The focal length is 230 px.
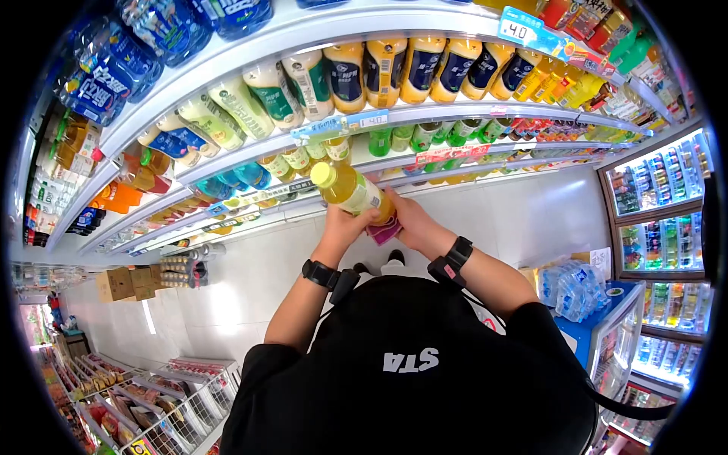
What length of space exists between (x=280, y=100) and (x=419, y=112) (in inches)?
10.91

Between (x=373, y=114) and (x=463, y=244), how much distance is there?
0.976 ft

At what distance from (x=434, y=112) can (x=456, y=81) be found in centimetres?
10.0

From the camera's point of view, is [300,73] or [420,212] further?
[420,212]

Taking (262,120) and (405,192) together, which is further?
(405,192)

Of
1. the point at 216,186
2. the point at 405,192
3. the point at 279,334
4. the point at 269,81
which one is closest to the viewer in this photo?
the point at 269,81

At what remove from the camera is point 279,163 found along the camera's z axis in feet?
1.809

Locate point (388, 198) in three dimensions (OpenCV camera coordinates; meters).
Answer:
(0.046, -0.058, 0.442)

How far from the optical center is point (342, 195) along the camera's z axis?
1.043 ft

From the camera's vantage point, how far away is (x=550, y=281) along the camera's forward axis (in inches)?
41.47

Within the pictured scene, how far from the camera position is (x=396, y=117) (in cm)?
43.3

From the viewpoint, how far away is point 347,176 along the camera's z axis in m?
0.310

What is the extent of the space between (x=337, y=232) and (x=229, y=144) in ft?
0.930

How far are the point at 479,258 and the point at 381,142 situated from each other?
1.298ft

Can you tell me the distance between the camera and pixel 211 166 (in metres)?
0.455

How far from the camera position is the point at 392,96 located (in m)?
0.386

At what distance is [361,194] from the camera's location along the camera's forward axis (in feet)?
1.073

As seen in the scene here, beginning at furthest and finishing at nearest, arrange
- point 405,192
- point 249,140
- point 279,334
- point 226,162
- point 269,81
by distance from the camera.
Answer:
1. point 405,192
2. point 226,162
3. point 249,140
4. point 279,334
5. point 269,81

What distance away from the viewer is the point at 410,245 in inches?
16.57

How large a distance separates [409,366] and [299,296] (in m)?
0.239

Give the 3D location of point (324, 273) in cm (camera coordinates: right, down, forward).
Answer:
(-7.2, 7.8, 40.1)

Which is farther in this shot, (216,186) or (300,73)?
(216,186)

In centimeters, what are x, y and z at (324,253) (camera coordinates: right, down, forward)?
(-6.9, 4.1, 39.8)
